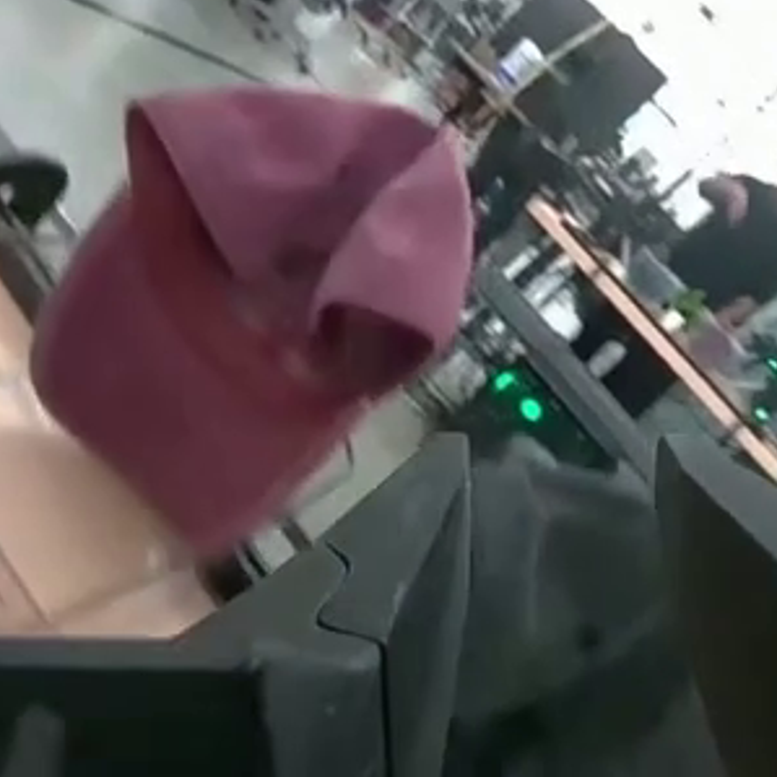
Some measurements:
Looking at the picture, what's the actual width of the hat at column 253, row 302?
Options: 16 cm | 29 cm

16 cm

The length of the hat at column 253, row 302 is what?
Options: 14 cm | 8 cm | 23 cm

23 cm

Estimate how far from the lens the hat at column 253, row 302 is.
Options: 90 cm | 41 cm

41 cm

